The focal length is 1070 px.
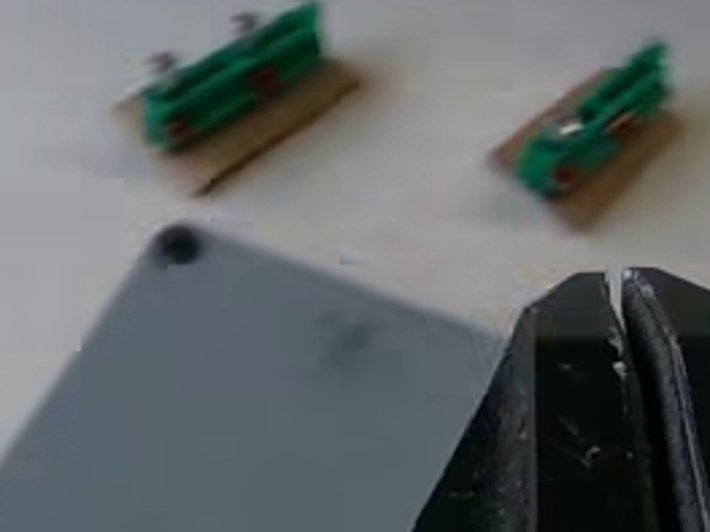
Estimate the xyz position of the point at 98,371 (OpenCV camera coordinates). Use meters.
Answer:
(-0.035, 0.014, 0.153)

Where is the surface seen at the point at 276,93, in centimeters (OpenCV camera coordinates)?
(-1.8, -4.0, 25.2)

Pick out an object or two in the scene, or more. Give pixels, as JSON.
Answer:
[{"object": "flat grey lid", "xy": [190, 490]}]

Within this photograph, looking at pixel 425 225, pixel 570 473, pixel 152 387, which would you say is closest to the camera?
pixel 570 473

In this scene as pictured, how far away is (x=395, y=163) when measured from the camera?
24.4 centimetres

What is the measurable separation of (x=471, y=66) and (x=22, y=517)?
0.530 ft

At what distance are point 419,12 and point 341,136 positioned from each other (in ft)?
0.152

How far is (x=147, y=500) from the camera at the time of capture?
5.59 inches

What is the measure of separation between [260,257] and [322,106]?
0.095 m

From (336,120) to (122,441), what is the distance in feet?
0.400

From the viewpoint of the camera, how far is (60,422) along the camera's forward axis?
14.8 centimetres

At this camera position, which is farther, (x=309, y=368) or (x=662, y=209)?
(x=662, y=209)

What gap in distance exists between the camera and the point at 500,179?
0.794 ft

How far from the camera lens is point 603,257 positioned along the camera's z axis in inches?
9.08

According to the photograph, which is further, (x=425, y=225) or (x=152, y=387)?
(x=425, y=225)

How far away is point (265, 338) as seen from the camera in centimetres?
15.6

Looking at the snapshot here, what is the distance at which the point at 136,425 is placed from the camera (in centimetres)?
14.8

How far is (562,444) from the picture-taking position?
0.218 ft
